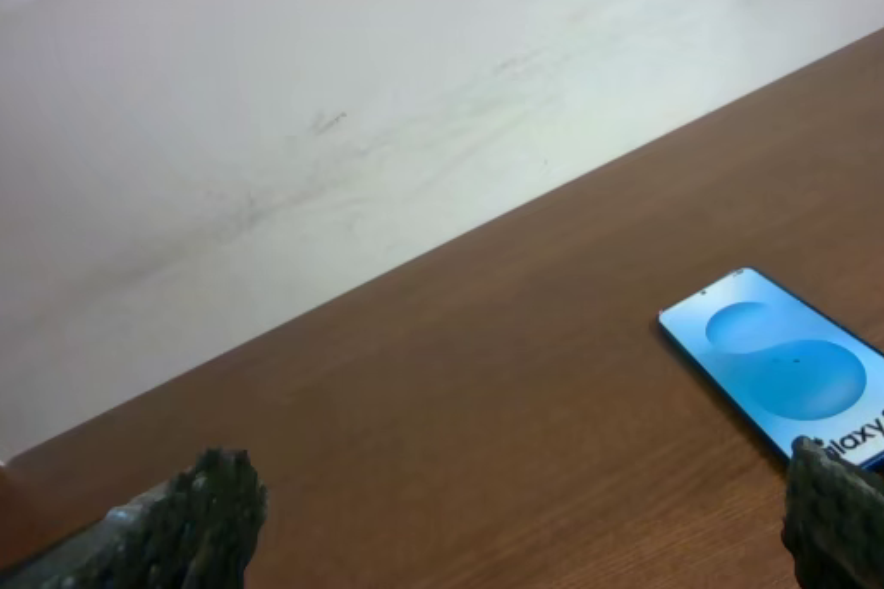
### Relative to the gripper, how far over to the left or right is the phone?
Right 5.7in.

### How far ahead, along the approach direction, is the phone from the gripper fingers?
6.4in.

